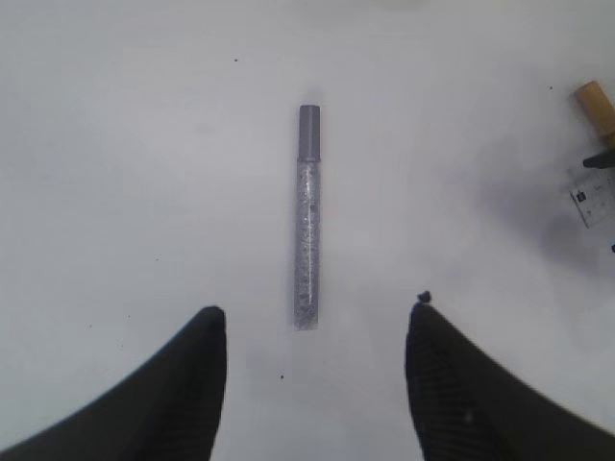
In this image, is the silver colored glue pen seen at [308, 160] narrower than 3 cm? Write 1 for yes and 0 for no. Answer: 1
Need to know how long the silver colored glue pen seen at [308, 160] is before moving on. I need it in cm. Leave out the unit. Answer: 12.8
